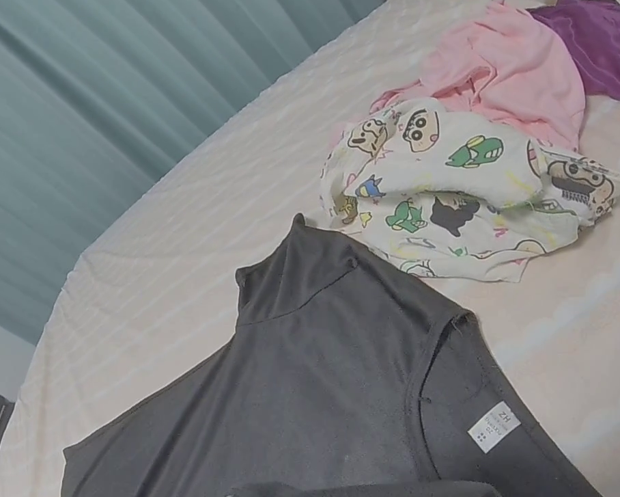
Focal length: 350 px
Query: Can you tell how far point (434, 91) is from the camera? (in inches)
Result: About 15.7 inches.
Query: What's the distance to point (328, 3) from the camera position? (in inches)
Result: About 52.8 inches.
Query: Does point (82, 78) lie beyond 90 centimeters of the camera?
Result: Yes.
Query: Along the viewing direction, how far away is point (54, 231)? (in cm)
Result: About 162.0 centimeters.
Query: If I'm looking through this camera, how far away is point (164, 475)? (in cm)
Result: About 31.3 centimeters.
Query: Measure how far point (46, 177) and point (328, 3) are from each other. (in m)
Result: About 1.495 meters.
